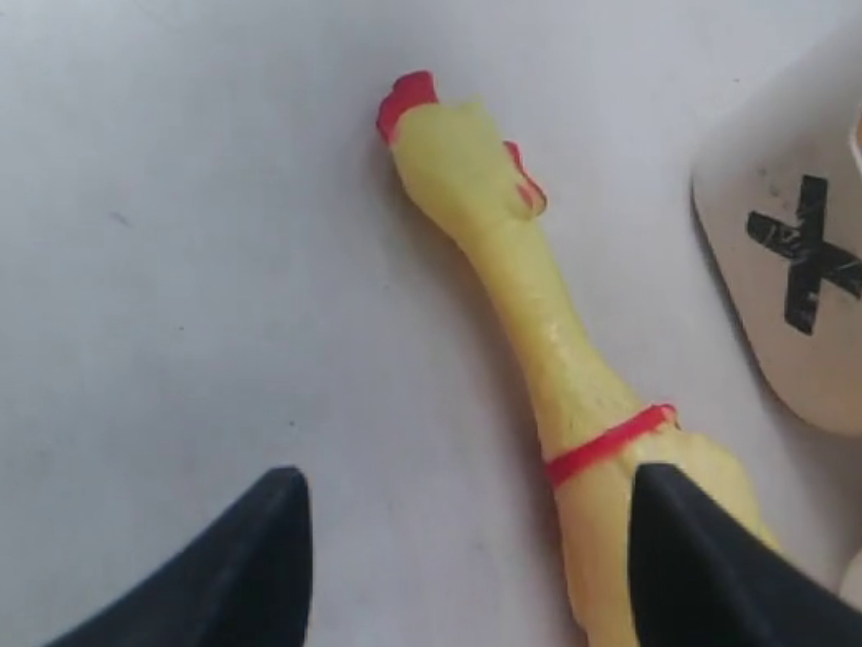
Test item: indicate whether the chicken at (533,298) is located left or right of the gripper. right
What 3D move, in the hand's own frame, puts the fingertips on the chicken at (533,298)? right: 0.9 inches, down: 1.0 inches and forward: 6.6 inches
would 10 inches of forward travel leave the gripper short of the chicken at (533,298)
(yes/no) no
